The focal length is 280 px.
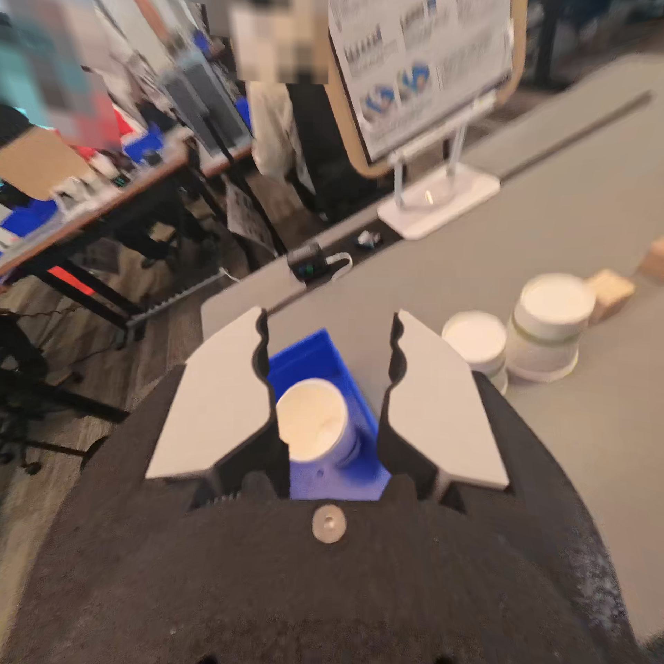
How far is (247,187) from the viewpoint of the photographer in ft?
4.349

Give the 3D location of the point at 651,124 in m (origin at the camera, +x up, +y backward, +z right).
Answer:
(0.393, -0.528, 0.605)

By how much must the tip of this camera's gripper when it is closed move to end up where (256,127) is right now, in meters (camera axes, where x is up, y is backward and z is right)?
(0.790, -0.946, -0.293)

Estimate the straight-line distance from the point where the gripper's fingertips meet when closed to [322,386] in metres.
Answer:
0.194

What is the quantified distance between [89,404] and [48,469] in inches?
53.60

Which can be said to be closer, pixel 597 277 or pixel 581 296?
pixel 581 296

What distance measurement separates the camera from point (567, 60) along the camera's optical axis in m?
2.155

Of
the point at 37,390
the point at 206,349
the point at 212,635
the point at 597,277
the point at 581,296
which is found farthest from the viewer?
the point at 37,390

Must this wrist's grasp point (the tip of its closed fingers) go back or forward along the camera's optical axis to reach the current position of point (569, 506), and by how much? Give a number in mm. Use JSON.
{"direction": "back", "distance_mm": 87}

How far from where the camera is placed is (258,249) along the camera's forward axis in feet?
7.226

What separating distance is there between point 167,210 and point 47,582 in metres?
2.417

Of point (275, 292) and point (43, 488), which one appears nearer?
point (275, 292)

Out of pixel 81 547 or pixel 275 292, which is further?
pixel 275 292

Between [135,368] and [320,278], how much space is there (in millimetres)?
1916

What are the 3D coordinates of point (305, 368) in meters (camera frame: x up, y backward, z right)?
(-0.057, -0.434, -0.041)

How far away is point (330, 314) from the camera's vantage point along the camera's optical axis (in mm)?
548

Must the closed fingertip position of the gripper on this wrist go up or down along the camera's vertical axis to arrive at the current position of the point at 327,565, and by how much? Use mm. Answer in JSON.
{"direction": "down", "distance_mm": 47}

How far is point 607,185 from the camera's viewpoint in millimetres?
486

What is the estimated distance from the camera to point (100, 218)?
149.9cm

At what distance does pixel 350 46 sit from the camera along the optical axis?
38.6 cm

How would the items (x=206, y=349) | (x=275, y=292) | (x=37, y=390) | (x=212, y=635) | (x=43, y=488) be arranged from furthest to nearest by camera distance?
(x=43, y=488) > (x=37, y=390) > (x=275, y=292) > (x=206, y=349) > (x=212, y=635)

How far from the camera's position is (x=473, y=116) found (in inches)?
18.86

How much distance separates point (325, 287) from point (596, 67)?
2926 mm

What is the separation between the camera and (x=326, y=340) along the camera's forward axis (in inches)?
16.09

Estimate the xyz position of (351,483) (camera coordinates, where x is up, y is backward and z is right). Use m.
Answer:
(-0.199, -0.365, 0.026)

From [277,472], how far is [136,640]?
14.10 inches

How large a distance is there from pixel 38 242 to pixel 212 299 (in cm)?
143.6
